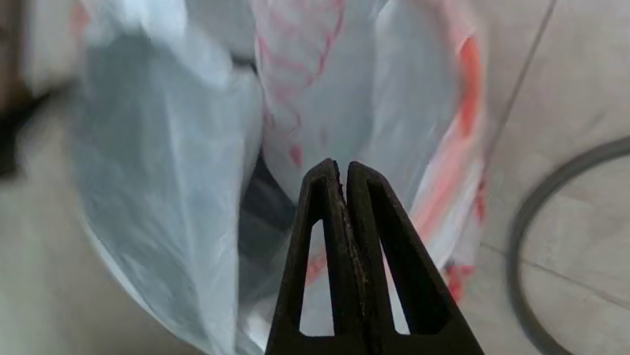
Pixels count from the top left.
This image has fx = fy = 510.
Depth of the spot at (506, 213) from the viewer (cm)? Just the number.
50.5
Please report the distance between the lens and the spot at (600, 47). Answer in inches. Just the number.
17.4
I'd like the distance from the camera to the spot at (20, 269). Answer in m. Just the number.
0.812
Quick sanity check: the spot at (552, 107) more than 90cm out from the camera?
Nope.
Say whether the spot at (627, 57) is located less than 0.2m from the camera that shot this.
Nope.
